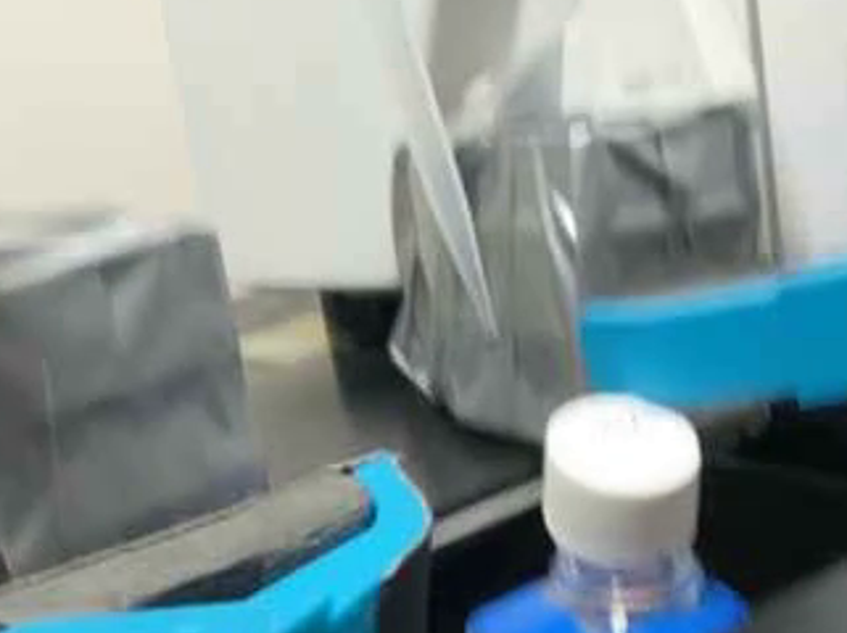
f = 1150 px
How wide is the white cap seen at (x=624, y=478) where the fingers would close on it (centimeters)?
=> Just about 3.8 cm.
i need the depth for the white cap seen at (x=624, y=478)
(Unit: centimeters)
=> The camera is 28.6 cm from the white cap seen at (x=624, y=478).
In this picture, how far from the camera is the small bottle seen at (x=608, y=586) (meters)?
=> Somewhere near 0.306 m.
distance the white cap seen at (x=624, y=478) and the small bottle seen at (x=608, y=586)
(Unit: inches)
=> I'd say 1.4 in.
